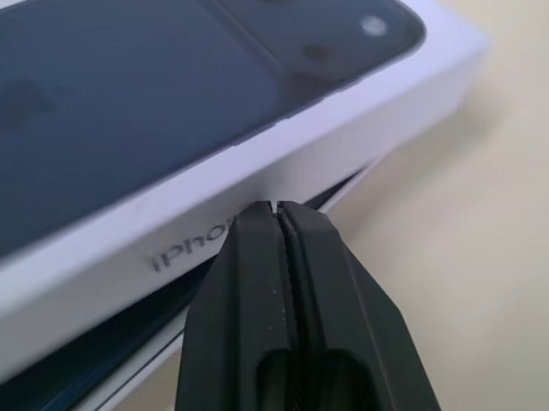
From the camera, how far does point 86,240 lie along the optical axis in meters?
0.078

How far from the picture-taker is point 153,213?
8.2cm

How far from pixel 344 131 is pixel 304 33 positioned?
1.17 inches

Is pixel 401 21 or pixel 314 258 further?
pixel 401 21

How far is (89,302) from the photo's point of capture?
0.085 metres

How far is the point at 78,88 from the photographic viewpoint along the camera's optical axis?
0.314 ft

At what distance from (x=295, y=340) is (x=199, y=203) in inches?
1.32

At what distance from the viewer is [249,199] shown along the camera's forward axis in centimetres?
9.3

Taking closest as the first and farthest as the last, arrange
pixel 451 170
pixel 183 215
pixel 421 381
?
pixel 421 381 → pixel 183 215 → pixel 451 170

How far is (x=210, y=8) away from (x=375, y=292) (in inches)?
3.33

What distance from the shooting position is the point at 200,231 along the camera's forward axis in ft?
0.300

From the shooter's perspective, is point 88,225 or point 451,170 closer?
point 88,225

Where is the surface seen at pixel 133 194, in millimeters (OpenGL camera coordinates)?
(-27, 2, -83)

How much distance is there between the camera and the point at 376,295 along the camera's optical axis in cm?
6.9

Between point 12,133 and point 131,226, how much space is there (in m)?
0.036

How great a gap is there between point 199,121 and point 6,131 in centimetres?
4.1

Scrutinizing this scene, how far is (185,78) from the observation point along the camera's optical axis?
0.099 m

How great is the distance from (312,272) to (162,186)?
0.114 feet

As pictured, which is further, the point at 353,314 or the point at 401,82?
the point at 401,82

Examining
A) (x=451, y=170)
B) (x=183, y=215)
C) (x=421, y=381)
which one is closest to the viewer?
(x=421, y=381)

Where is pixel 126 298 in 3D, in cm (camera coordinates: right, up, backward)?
(-3.1, -2.0, -9.3)

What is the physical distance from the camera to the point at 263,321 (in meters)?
0.062

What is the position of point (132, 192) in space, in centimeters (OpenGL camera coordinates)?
(-2.7, 0.2, -8.3)
